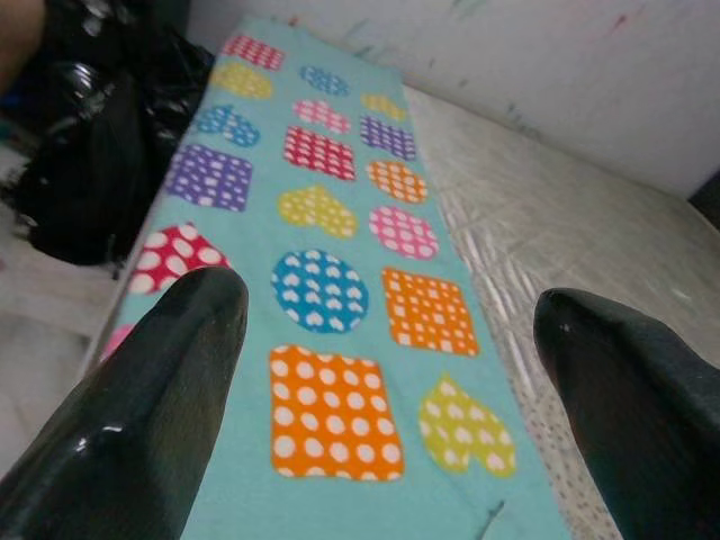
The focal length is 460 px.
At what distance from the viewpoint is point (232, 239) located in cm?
56.8

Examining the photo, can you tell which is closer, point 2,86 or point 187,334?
point 187,334

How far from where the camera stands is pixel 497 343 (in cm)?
64.4

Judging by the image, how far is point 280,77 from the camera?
959 millimetres

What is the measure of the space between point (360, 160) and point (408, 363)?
0.450 metres

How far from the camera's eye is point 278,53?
104.3 centimetres

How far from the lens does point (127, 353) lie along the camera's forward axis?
0.216 feet

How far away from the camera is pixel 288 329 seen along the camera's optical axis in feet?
1.660

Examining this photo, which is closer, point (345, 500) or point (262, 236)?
point (345, 500)

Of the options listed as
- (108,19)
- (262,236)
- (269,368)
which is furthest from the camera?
(108,19)

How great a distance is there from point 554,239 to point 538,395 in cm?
47.1

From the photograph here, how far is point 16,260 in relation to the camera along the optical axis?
0.873 metres

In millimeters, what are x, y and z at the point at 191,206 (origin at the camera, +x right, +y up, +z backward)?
(-220, 82, -578)

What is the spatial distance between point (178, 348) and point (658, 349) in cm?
7.2

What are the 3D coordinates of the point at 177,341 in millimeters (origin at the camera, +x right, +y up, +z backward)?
(-28, -11, -69)

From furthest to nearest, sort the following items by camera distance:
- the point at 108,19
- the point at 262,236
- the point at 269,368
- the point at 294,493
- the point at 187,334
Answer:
the point at 108,19 → the point at 262,236 → the point at 269,368 → the point at 294,493 → the point at 187,334

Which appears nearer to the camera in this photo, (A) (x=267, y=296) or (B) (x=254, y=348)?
(B) (x=254, y=348)

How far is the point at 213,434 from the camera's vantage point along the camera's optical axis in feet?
0.279

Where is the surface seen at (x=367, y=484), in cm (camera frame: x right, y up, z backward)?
(0.2, -19.4, -41.4)

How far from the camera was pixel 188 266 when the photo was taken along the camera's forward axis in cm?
50.5

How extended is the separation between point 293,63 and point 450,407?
0.858 m

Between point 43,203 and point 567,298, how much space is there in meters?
1.027

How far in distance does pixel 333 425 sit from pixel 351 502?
0.071 meters
